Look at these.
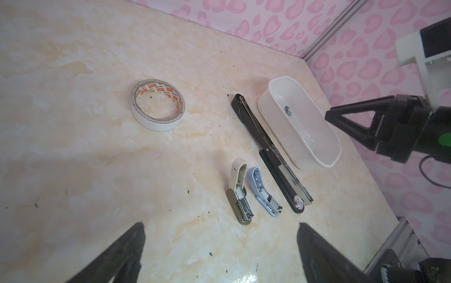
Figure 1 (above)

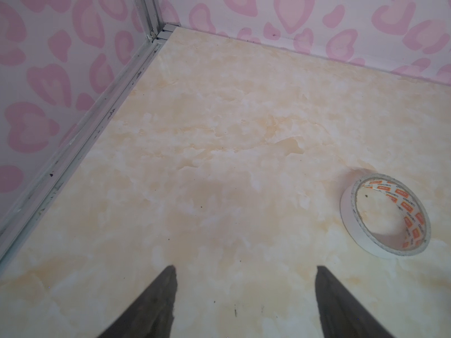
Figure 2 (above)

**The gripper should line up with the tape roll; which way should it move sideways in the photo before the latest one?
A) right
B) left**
B

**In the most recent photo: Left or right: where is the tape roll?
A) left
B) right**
B

